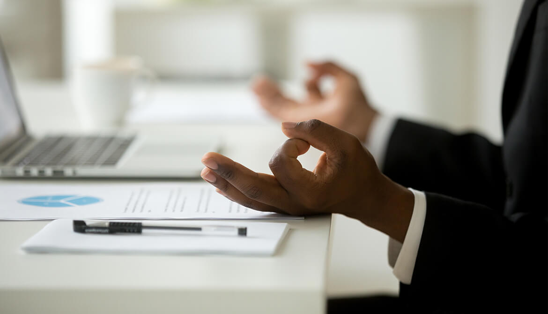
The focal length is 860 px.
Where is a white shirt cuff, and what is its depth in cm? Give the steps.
Position in the image: (411, 239)
Opposite edges: (402, 282), (422, 192)
Apparent size = sqrt((422 - 402)**2 + (282 - 192)**2) = 92 px
Real size ~ 8.1 cm
Depth = focal length * real size / apparent size = 860 * 8.1 / 92 = 75.7 cm
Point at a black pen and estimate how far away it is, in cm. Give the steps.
Position in the image: (139, 228)
Opposite edges: (72, 225), (247, 232)
Apparent size = sqrt((247 - 72)**2 + (232 - 225)**2) = 175 px
Real size ~ 13.7 cm
Depth = focal length * real size / apparent size = 860 * 13.7 / 175 = 67.3 cm
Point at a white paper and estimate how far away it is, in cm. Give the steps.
Position in the image: (157, 243)
Opposite edges: (23, 243), (281, 239)
Apparent size = sqrt((281 - 23)**2 + (243 - 239)**2) = 258 px
Real size ~ 19.7 cm
Depth = focal length * real size / apparent size = 860 * 19.7 / 258 = 65.7 cm
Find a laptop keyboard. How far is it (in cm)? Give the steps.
Position in the image: (77, 151)
Opposite edges: (16, 163), (129, 145)
Apparent size = sqrt((129 - 16)**2 + (163 - 145)**2) = 114 px
Real size ~ 12.5 cm
Depth = focal length * real size / apparent size = 860 * 12.5 / 114 = 94.3 cm
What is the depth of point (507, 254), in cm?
76.3
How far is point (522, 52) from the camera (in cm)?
94.4
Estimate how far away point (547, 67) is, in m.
0.89
